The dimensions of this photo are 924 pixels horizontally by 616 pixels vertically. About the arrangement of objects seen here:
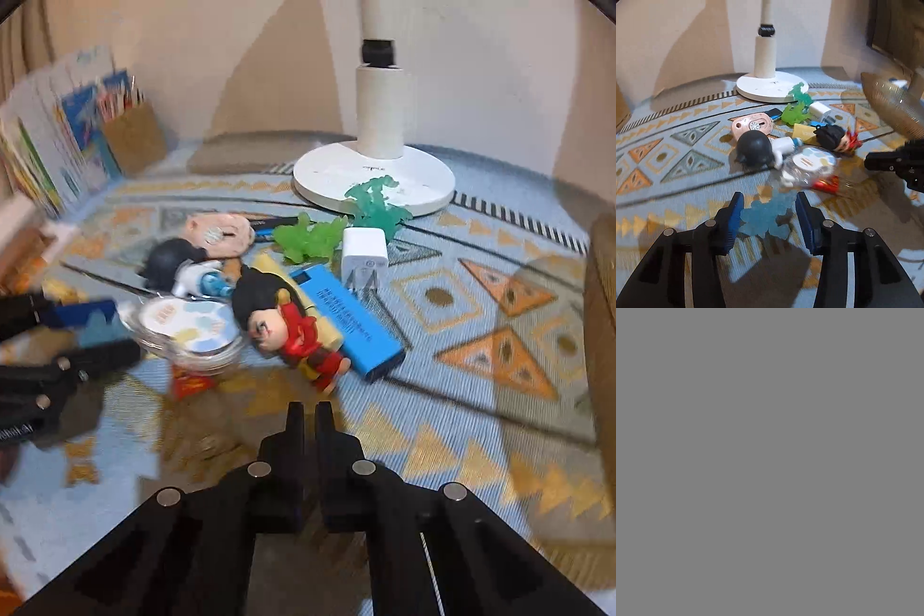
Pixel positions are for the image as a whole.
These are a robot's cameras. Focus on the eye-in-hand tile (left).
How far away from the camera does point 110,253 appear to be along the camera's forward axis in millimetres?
249

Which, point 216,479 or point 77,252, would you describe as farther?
point 77,252

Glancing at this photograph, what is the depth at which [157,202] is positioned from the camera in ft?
0.994

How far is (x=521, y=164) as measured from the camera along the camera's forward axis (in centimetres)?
24.5

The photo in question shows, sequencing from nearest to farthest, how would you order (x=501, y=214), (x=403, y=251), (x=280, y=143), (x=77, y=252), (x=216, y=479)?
(x=216, y=479) → (x=403, y=251) → (x=501, y=214) → (x=77, y=252) → (x=280, y=143)

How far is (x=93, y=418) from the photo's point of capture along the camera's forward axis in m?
0.137

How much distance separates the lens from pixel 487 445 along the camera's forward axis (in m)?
0.110

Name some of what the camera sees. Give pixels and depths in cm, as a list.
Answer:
- blue power bank [349,320]: 15.0 cm

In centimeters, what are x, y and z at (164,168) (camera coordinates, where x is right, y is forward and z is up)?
(-22.6, 38.6, 22.8)

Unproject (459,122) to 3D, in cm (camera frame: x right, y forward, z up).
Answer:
(17.2, 25.2, 21.8)

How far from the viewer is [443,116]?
0.841 feet

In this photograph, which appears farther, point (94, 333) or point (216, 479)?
point (94, 333)

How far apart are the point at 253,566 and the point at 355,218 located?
0.710 feet

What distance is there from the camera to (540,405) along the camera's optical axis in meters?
0.116

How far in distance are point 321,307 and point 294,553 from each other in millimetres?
123

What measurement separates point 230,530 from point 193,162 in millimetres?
448

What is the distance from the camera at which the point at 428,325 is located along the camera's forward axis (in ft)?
0.515

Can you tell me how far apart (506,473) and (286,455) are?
109 millimetres
